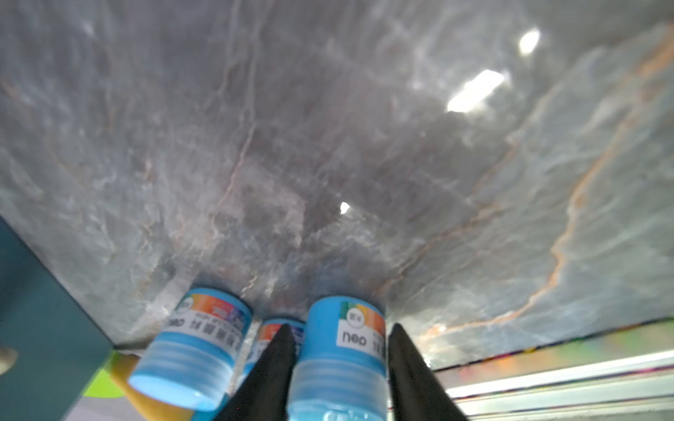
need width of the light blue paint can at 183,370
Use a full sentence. A grasp on the light blue paint can at 183,370 requires a jaw opening of about 3.0cm.
